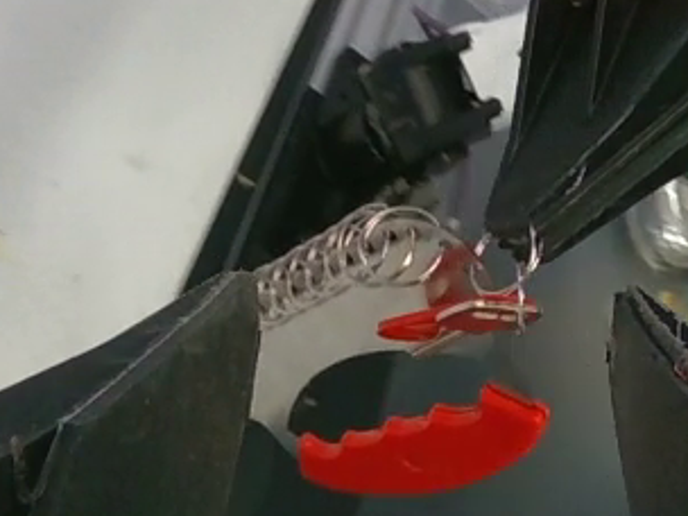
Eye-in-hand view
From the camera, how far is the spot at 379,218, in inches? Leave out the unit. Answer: 9.1
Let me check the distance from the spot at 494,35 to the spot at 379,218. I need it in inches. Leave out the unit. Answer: 13.3
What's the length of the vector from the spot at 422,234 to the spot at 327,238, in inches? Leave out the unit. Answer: 1.1
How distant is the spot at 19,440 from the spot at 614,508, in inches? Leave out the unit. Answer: 28.7
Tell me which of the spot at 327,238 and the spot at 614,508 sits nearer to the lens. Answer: spot at 327,238
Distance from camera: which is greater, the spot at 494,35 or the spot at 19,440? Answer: spot at 494,35
